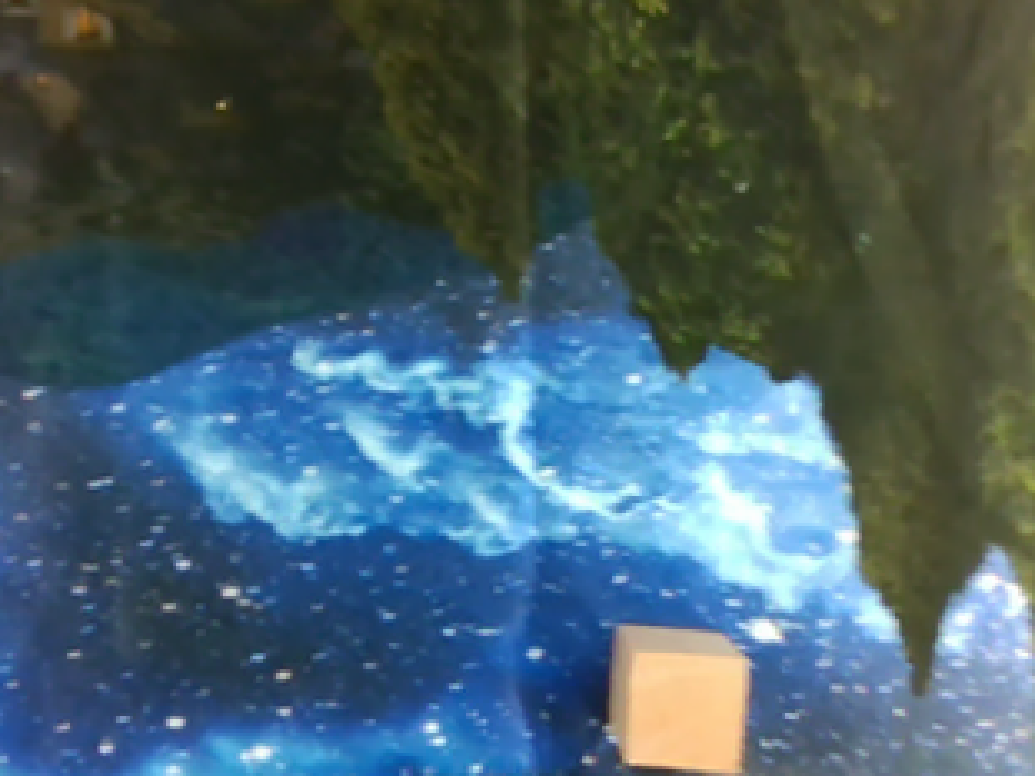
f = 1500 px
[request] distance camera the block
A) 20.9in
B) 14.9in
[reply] B
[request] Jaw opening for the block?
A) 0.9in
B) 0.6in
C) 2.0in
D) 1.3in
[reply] D
